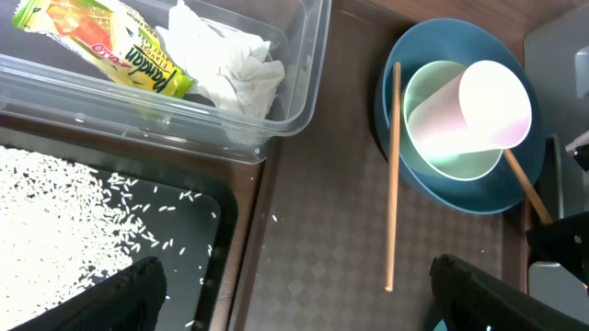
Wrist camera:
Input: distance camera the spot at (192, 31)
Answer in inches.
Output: 9.7 inches.
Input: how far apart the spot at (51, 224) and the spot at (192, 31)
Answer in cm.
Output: 18.4 centimetres.
